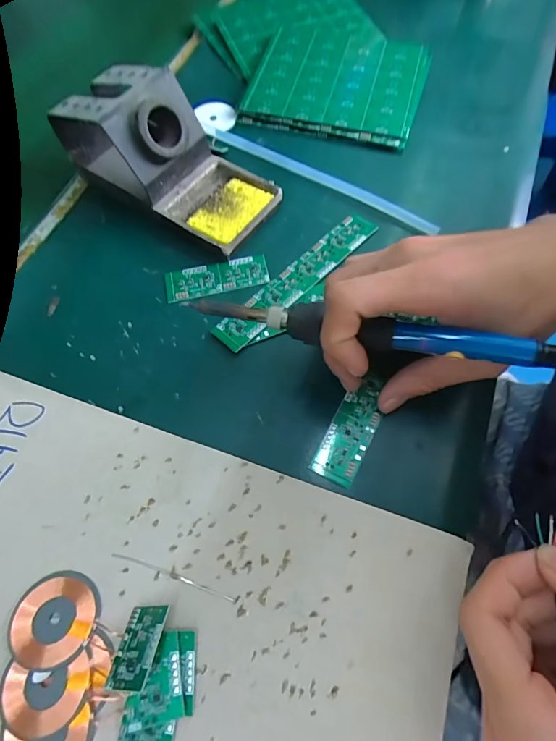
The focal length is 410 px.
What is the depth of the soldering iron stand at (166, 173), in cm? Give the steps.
Opposite edges: (92, 80), (243, 241)
Physical size ≈ 15.8 cm
Size in pixels = √((243 − 92)² + (241 − 80)²) = 221 px
Depth = focal length × physical size / size in pixels = 410 × 15.8 / 221 = 29.3 cm
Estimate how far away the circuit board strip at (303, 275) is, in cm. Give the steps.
Opposite edges: (226, 345), (371, 223)
Physical size ≈ 13.3 cm
Size in pixels = √((371 − 226)² + (345 − 223)²) = 189 px
Depth = focal length × physical size / size in pixels = 410 × 13.3 / 189 = 28.9 cm
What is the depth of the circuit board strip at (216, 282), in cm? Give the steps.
Opposite edges: (165, 289), (267, 267)
Physical size ≈ 7.4 cm
Size in pixels = √((267 − 165)² + (289 − 267)²) = 104 px
Depth = focal length × physical size / size in pixels = 410 × 7.4 / 104 = 29.2 cm
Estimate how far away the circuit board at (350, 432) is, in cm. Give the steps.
Opposite edges: (377, 378), (327, 480)
Physical size ≈ 6.7 cm
Size in pixels = √((377 − 327)² + (480 − 378)²) = 114 px
Depth = focal length × physical size / size in pixels = 410 × 6.7 / 114 = 24.1 cm
